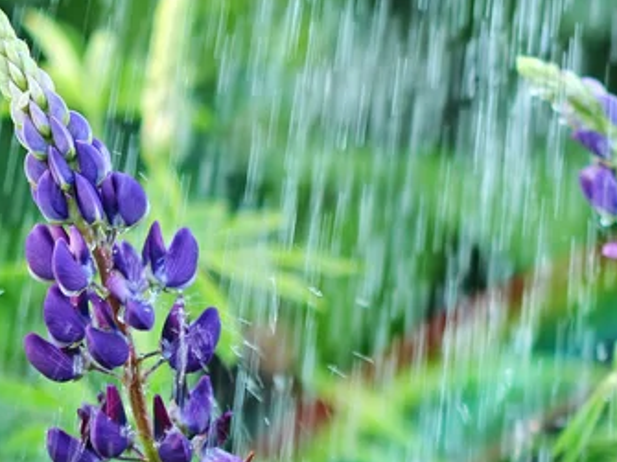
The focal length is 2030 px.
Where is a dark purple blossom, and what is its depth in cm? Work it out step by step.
Location: (172, 258)
Edges: (155, 221), (185, 288)
Apparent span = √((185 − 155)² + (288 − 221)²) = 73 px
True span ≈ 1.9 cm
Distance = focal length × true span ÷ apparent span = 2030 × 1.9 ÷ 73 = 52.8 cm
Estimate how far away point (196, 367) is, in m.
0.515
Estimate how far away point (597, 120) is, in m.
0.575
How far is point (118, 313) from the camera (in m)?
0.506
